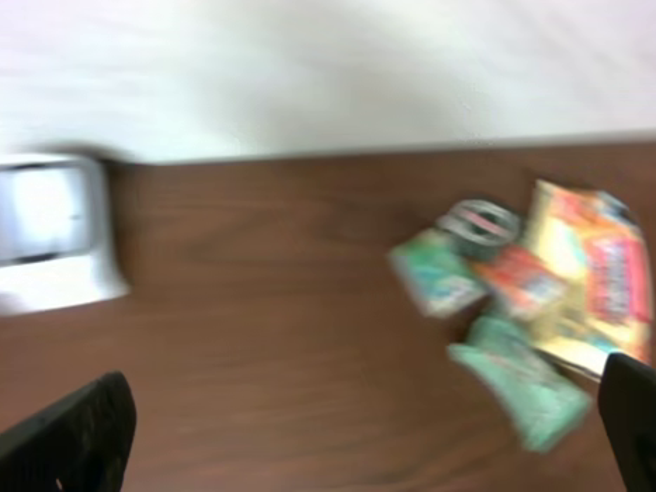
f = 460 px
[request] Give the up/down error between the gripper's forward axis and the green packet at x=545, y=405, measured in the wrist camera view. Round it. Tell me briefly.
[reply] About 9 inches down.
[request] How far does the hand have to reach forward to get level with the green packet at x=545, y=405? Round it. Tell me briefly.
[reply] Still 9 inches.
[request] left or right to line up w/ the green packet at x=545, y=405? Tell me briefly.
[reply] My answer: right.
